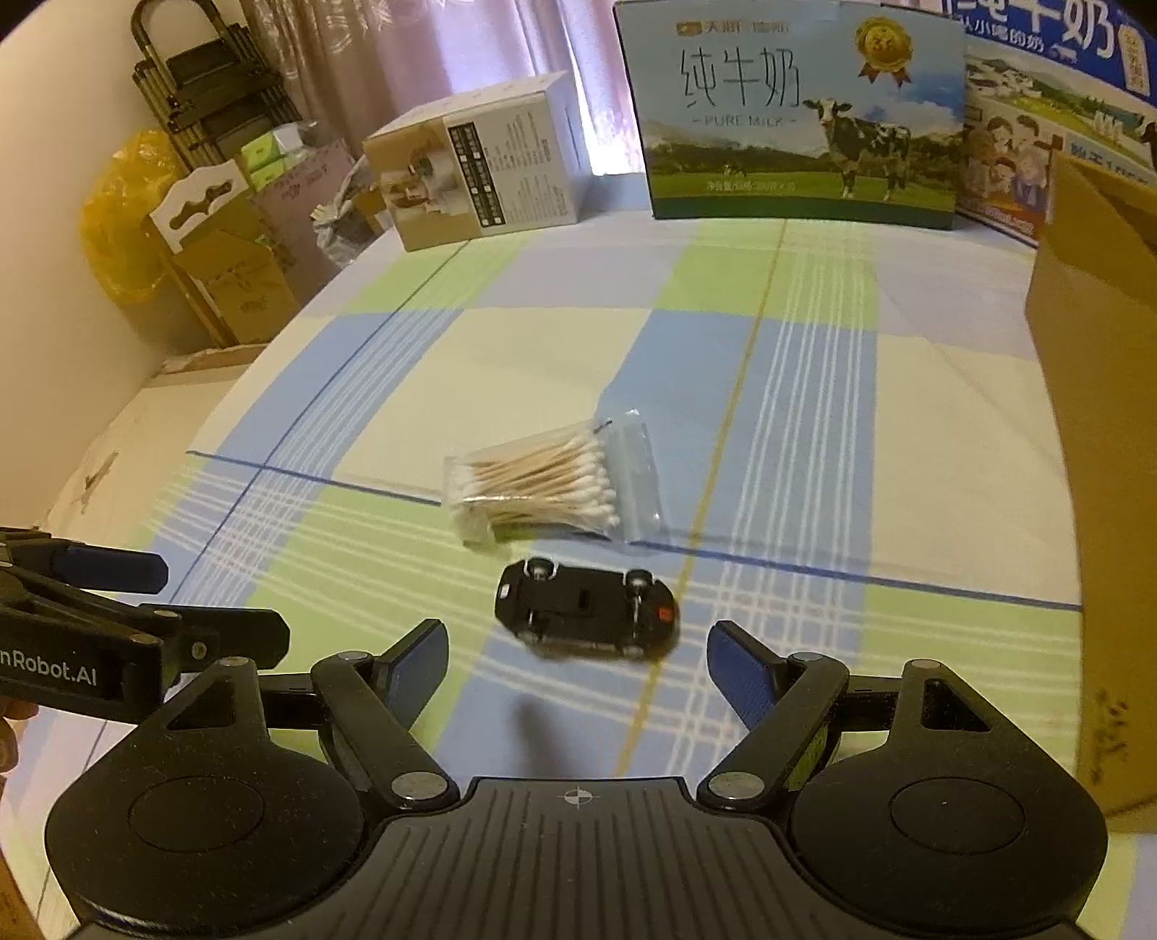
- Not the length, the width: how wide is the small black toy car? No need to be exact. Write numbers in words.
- thirty-three millimetres
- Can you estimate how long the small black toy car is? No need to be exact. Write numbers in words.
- sixty-nine millimetres
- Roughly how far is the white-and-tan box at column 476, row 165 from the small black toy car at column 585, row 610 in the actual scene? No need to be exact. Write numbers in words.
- four hundred eleven millimetres
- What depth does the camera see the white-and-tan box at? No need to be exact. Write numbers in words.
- four hundred twelve millimetres
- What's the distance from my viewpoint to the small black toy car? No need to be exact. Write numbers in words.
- one hundred ninety-nine millimetres
